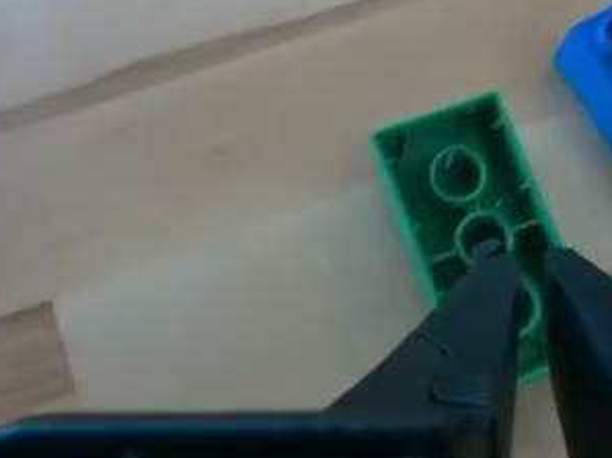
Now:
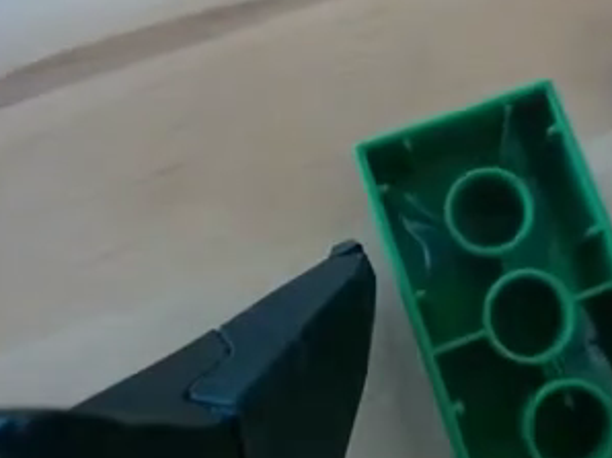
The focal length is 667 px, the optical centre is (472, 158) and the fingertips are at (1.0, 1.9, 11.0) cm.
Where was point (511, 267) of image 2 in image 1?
[472, 210]
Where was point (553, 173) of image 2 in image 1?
[499, 150]
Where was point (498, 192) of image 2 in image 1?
[463, 162]
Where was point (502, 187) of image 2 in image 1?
[466, 159]
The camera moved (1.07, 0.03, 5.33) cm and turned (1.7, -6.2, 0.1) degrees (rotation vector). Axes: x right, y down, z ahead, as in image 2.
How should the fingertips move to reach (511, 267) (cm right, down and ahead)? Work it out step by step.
Same point in image 1: (472, 210)
Lens distortion: small
With the camera's turn undone = (472, 210) rotated by (-1.7, 6.2, -0.1) degrees = (545, 230)
Shift in y = 230 - 267 = -37 px
Pixels from centre = 230 - 158 = 72 px
Depth = (focal length * move down - pixels from centre * move ahead) / shift = (667 * 0.03 - 72 * 5.33) / (-37) = (20.01 - 383.76) / (-37) = -363.75 / (-37) = 9.8 cm
Right of the camera = (x - centre x) * depth / focal length = (511 - 472) * 9.8 / 667 = 0.6 cm
Down from the camera = (y - centre y) * depth / focal length = (267 - 158) * 9.8 / 667 = 1.6 cm
From the fingertips = (right, down, depth) - fingertips = (0.6, 1.6, 9.8) - (1.0, 1.9, 11.0) = (-0.4, -0.3, -1.2) cm
If I closed now, would that point be between the fingertips? yes
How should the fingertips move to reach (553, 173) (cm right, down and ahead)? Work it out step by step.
Same point in image 1: (499, 150)
Lens distortion: small
With the camera's turn undone = (499, 150) rotated by (-1.7, 6.2, -0.1) degrees = (572, 170)
Shift in x = 572 - 553 = 19 px
Pixels from centre = 572 - 472 = 100 px
Depth = (focal length * move right - pixels from centre * move ahead) / shift = (667 * 1.07 - 100 * 5.33) / 19 = (713.69 - 533) / 19 = 180.69 / 19 = 9.5 cm
Right of the camera = (x - centre x) * depth / focal length = (553 - 472) * 9.5 / 667 = 1.2 cm
Down from the camera = (y - centre y) * depth / focal length = (173 - 158) * 9.5 / 667 = 0.2 cm
From the fingertips = (right, down, depth) - fingertips = (1.2, 0.2, 9.5) - (1.0, 1.9, 11.0) = (0.2, -1.7, -1.5) cm
If I closed now, would that point be between the fingertips? no
